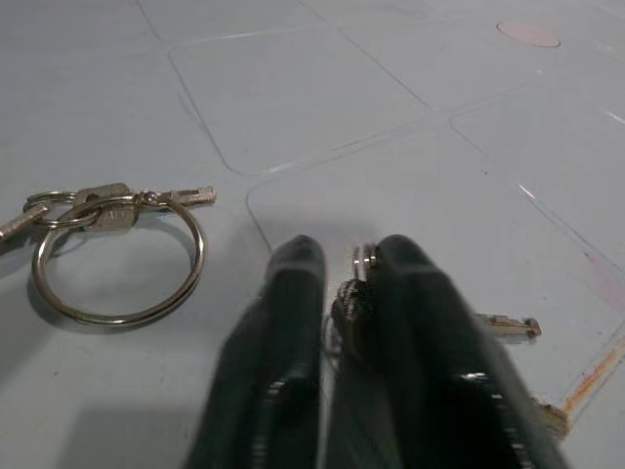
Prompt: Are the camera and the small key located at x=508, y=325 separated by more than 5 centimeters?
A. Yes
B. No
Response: A

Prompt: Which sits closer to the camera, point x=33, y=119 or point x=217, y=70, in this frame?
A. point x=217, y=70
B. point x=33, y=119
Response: B

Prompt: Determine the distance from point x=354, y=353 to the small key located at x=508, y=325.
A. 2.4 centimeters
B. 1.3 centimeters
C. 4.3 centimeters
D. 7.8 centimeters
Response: C

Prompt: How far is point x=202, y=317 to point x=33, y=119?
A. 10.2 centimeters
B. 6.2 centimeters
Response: A

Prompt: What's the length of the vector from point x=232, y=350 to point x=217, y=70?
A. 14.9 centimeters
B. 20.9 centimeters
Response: A

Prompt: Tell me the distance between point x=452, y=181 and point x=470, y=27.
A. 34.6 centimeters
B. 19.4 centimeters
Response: B

